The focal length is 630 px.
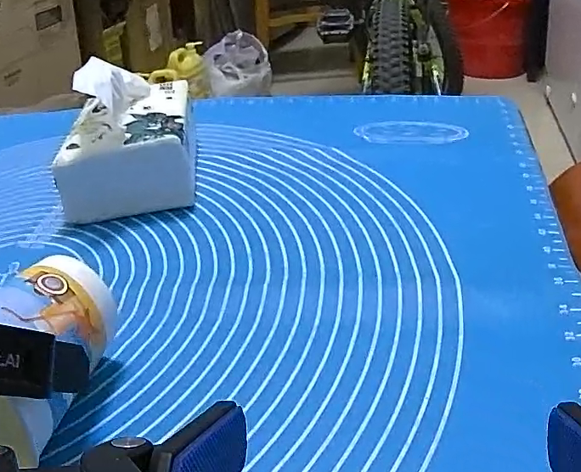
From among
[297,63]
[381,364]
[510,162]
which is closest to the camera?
[381,364]

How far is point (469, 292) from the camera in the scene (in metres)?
0.304

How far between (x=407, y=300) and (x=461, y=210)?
0.101 metres

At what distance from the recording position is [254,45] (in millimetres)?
1961

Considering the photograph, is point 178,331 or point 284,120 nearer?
point 178,331

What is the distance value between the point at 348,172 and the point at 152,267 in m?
0.158

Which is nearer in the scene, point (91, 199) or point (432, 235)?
point (432, 235)

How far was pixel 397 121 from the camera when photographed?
0.519 meters

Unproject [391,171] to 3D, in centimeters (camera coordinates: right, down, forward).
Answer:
(6.9, -4.4, 43.5)

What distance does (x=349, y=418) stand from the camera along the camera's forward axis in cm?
24.2

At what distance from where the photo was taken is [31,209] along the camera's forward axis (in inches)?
17.53

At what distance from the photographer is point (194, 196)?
0.414m

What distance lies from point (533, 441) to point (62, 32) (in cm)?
134.5

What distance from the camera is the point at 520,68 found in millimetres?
2020

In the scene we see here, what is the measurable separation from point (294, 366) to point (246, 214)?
15.0cm

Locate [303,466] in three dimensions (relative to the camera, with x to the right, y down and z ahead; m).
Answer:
(0.003, 0.084, 0.224)

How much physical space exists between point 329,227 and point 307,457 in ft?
0.565

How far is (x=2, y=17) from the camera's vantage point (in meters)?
1.114

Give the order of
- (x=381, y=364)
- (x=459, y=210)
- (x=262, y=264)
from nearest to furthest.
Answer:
(x=381, y=364), (x=262, y=264), (x=459, y=210)

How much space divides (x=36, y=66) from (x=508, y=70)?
150.0cm

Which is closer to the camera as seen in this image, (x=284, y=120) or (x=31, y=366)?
(x=31, y=366)

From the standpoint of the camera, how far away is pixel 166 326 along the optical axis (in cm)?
30.8

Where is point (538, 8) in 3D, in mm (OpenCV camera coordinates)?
(802, -774, 1917)
